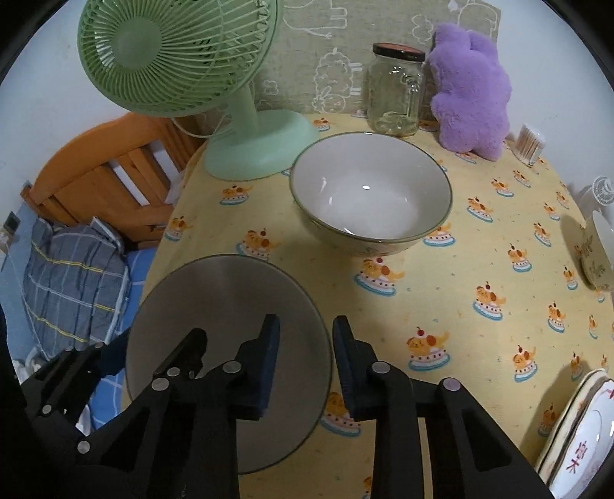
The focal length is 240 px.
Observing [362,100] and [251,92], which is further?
[362,100]

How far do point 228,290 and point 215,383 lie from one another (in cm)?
8.0

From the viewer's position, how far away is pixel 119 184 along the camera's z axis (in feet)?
1.585

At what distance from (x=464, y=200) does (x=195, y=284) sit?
0.292 m

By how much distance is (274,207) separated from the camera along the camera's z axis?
0.250 m

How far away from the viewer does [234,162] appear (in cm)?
28.2

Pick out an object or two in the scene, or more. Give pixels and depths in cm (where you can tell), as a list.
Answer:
- glass jar (394,91)
- grey-shaded bowl (215,307): 14.4 cm
- green fan (245,150): 28.5 cm
- toothpick holder (532,141)
- purple plush toy (468,91): 20.1 cm

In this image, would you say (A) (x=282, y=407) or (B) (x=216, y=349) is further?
(B) (x=216, y=349)

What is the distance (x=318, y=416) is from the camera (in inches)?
3.57

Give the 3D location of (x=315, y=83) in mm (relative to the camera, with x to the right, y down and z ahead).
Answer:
(17, -300, 312)

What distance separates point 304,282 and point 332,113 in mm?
331

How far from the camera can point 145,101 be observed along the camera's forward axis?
0.487 ft

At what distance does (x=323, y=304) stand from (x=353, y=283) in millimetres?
31

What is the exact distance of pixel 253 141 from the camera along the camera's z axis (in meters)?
0.289

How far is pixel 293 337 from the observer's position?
12.0cm

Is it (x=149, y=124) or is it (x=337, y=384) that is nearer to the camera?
(x=337, y=384)

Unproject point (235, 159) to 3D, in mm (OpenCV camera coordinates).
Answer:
(-93, -138, 283)

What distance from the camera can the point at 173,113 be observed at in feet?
0.604
